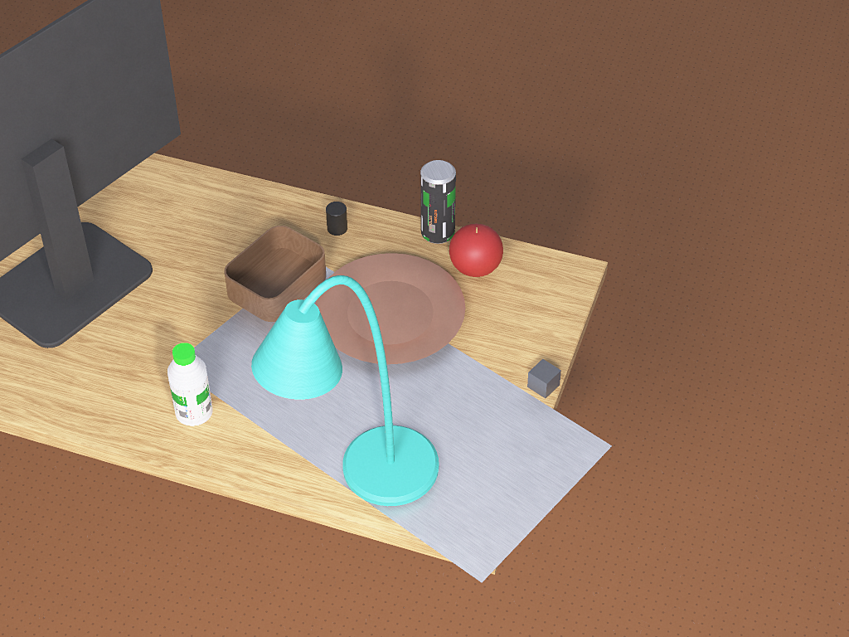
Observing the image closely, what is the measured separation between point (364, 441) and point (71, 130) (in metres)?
0.604

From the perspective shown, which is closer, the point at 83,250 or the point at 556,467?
the point at 556,467

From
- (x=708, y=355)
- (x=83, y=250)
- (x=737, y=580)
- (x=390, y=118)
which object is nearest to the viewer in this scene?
(x=83, y=250)

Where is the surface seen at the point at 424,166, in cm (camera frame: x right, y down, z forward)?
(0.1, -22.9, 237.8)

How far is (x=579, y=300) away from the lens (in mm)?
2375

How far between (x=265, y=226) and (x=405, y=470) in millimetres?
538

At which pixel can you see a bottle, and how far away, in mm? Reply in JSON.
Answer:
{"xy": [189, 386], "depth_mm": 2153}

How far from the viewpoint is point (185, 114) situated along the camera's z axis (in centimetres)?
390.1

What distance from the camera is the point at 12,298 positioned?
236.8 centimetres

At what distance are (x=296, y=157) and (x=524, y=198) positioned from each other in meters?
0.562

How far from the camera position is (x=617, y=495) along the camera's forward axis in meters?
3.128

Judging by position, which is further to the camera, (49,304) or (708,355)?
(708,355)

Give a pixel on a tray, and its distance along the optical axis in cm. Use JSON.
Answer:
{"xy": [274, 272], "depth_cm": 241.2}

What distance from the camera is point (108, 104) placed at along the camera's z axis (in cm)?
226.3

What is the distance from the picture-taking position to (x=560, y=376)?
2.276 m

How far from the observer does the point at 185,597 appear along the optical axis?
2.974m

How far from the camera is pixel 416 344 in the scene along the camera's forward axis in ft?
7.560

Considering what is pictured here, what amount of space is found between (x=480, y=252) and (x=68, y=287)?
0.617m

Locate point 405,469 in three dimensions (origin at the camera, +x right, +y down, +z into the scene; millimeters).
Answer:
(-26, 204, 2143)
